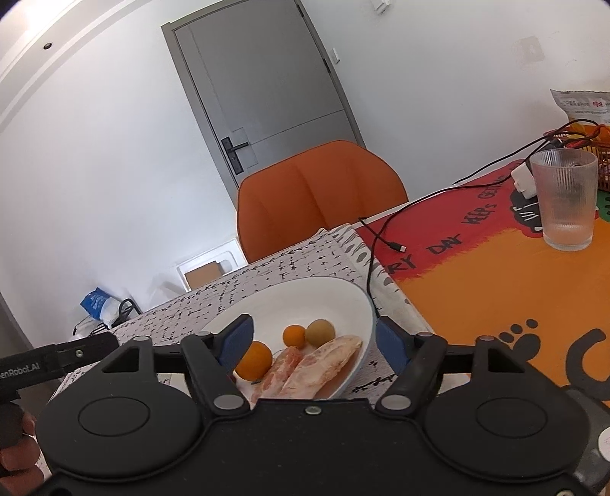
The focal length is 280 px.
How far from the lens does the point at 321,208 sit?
32.28 inches

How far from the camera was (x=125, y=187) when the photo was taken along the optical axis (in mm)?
1527

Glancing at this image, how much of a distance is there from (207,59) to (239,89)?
12.08 inches

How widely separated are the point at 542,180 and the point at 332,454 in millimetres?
321

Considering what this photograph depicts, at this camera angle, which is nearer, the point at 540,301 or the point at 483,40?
the point at 540,301

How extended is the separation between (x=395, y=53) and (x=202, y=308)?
1058 millimetres

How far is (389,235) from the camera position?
44.3cm

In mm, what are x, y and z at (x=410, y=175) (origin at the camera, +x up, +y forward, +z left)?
(370, 1286, -464)

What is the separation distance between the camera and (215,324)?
1.013ft

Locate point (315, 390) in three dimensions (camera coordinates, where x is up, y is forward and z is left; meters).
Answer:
(-0.098, 0.185, -0.001)

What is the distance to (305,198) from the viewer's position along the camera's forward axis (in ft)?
2.654

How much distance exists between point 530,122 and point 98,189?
2213 millimetres

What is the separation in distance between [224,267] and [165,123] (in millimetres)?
1008

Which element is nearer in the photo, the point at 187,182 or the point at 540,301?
the point at 540,301

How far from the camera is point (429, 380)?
2.54 inches

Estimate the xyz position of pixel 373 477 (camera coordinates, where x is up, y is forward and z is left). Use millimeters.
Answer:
(-38, 36, -10)

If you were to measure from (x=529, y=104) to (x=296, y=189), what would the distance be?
674 mm

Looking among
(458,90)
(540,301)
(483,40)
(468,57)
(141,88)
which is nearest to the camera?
(540,301)

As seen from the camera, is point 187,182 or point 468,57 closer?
point 468,57

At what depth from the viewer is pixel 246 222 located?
0.727m

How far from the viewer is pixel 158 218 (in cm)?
163.6

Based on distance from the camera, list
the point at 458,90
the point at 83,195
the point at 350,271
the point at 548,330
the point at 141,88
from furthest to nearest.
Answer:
the point at 83,195 > the point at 141,88 > the point at 458,90 > the point at 350,271 > the point at 548,330

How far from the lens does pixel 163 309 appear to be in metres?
0.527
